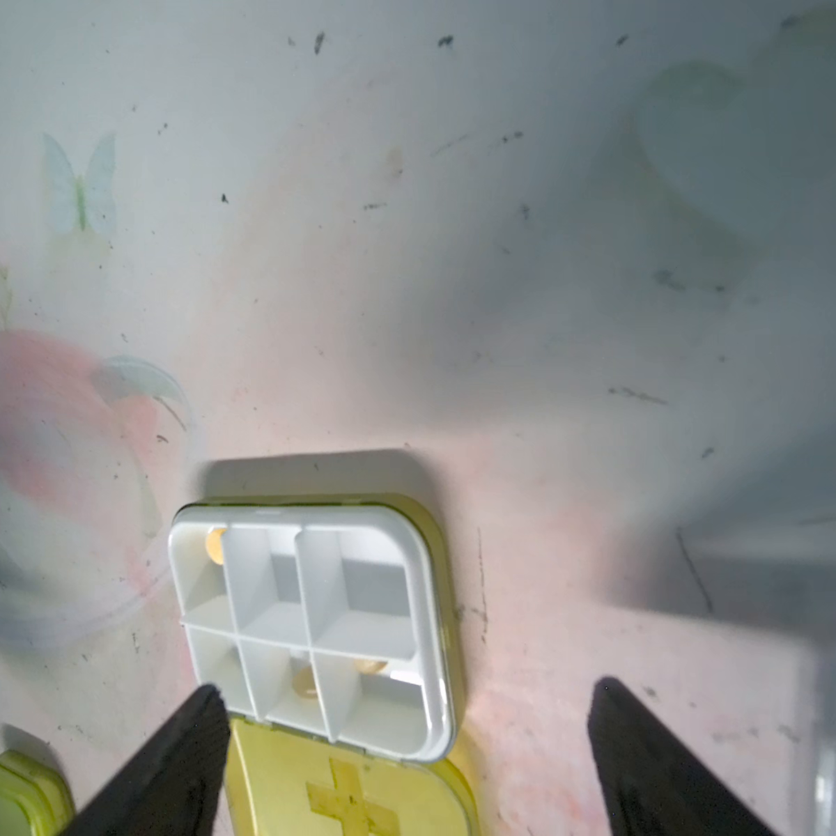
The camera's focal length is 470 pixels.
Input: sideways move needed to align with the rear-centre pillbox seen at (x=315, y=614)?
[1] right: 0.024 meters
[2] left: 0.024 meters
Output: [2] left: 0.024 meters
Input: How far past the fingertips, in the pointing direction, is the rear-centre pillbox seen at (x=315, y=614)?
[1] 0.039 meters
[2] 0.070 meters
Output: [1] 0.039 meters
